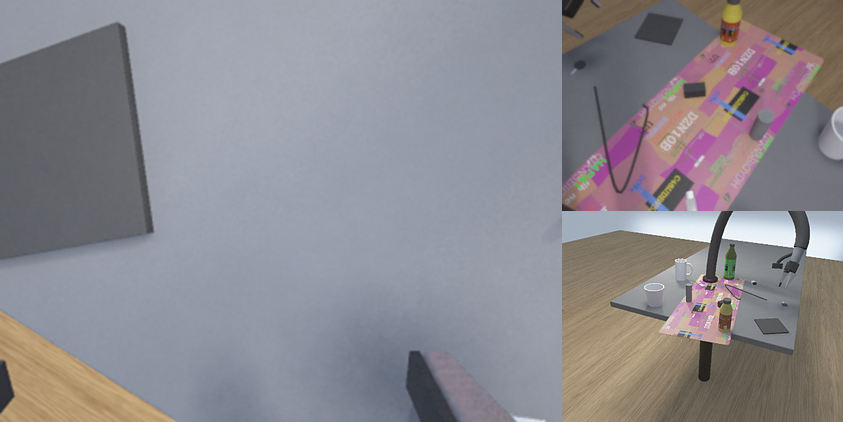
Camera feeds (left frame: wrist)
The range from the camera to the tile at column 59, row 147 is 22.5cm.
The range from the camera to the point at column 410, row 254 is 17.7cm.
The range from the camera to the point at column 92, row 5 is 22.7cm.
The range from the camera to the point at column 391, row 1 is 18.1cm.
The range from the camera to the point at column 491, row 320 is 16.7cm.
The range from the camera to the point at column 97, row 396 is 117.4cm.
